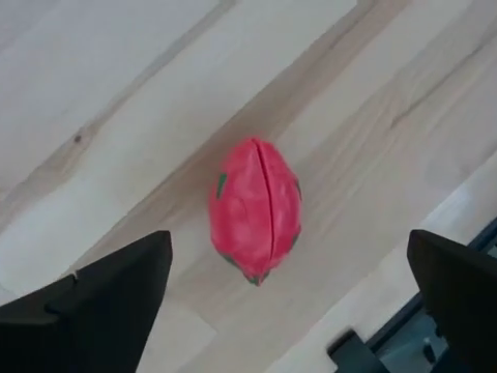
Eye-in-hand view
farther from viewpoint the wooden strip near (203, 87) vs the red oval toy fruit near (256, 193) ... wooden strip
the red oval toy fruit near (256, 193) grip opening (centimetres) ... 4.8
